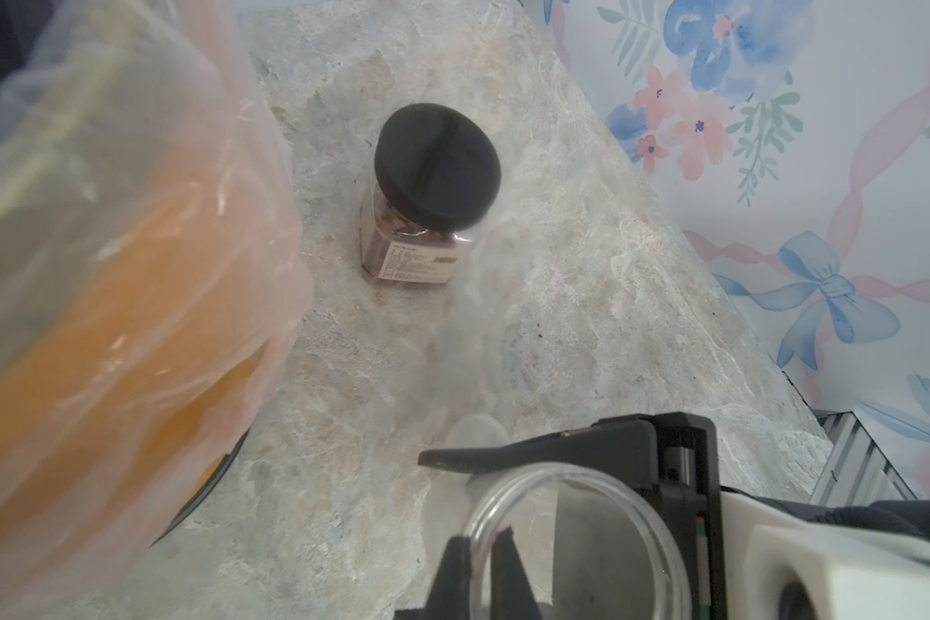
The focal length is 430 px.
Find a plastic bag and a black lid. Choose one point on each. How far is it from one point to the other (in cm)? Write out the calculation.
Plastic bag: at (98, 283), depth ≈ 7.4 cm
Black lid: at (437, 164), depth ≈ 27.9 cm
Difference in the image plane ≈ 9.2 cm
Depth difference = 27.9 − 7.4 = 20.5 cm
Distance = √(difference in the image plane² + depth difference²) = √(9.2² + 20.5²) = 22.5 cm
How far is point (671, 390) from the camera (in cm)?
44.4
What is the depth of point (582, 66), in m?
0.60
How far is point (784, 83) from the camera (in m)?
0.45
